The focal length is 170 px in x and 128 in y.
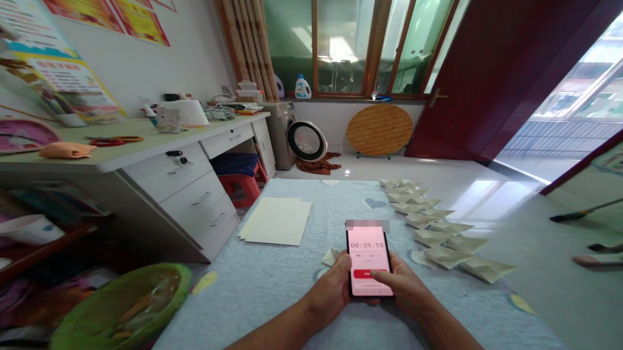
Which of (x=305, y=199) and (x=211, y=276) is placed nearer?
(x=211, y=276)

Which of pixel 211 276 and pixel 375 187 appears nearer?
pixel 211 276

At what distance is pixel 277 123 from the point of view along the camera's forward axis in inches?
61.85

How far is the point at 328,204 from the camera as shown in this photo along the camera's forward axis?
0.548 m

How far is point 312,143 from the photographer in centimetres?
179.0

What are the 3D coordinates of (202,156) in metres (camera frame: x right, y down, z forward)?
(-0.464, -0.103, 0.761)

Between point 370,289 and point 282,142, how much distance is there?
1.663 meters

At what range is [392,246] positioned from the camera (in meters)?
0.382

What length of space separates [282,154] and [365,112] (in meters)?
1.169

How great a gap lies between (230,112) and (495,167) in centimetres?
395.4

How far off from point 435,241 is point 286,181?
565 mm

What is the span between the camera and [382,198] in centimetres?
56.3

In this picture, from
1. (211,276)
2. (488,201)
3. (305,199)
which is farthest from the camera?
(488,201)

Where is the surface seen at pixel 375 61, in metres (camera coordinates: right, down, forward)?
(0.692, -1.624, 1.755)

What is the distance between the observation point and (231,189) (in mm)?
1619

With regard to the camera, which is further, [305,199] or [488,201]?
[488,201]

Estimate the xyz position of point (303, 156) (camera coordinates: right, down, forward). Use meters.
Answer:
(-0.080, -0.246, 1.725)

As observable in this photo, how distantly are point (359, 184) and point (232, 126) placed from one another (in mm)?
802

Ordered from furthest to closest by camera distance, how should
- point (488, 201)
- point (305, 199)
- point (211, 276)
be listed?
point (488, 201)
point (305, 199)
point (211, 276)

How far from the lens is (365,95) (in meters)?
1.990

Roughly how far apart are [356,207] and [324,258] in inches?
8.97

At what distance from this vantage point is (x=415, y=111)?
1900mm

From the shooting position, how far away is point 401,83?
2.048m
